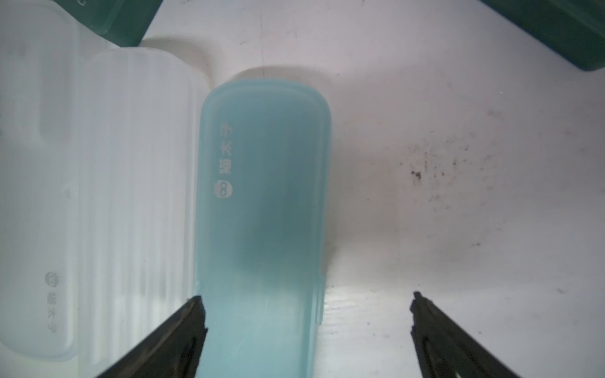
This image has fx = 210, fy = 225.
Image vertical correction to aim the gripper at the blue pencil case @ (262, 196): Up
the blue pencil case @ (262, 196) L/R of the jaws: Left
fingertip advance needed to reach the blue pencil case @ (262, 196): 4 centimeters
